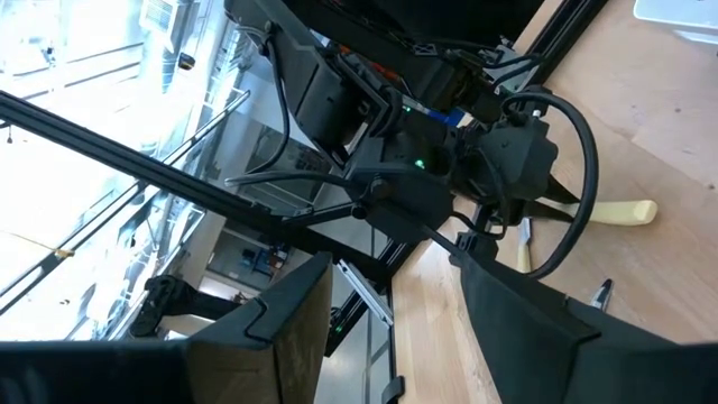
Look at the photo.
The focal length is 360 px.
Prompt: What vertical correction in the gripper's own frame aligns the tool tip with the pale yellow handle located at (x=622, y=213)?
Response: down: 5.9 centimeters

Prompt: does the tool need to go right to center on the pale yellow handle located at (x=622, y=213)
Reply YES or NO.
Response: YES

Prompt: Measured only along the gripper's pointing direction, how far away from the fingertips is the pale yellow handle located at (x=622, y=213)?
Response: about 18.9 centimeters

